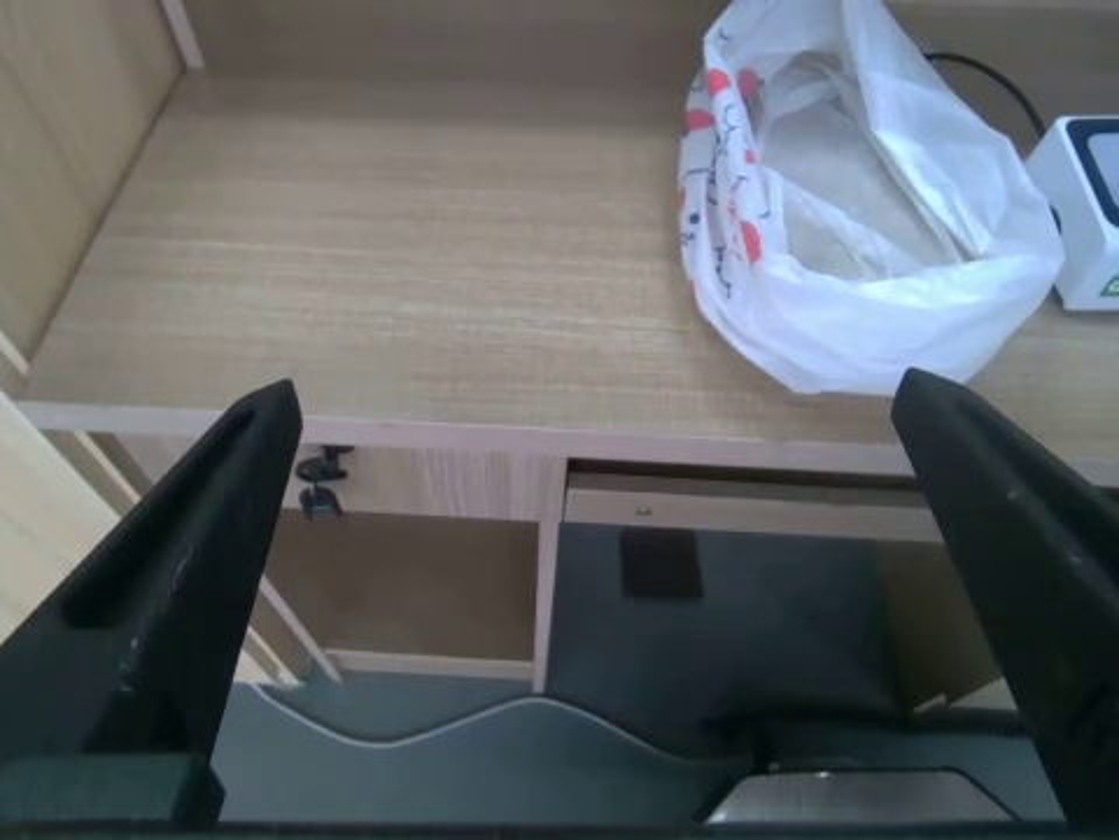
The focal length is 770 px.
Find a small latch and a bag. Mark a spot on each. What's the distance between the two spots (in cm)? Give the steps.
Small latch: at (320, 477), depth ~ 45.7 cm
Bag: at (854, 199), depth ~ 50.7 cm
Offset in the image plane ~ 38.6 cm
Depth offset = 50.7 - 45.7 = 5.0 cm
Total distance = sqrt(offset in the image plane**2 + depth offset**2) = sqrt(38.6**2 + 5.0**2) = 38.9 cm
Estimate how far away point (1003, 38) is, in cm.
64.0
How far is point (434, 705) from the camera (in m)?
0.995
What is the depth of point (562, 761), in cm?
95.9
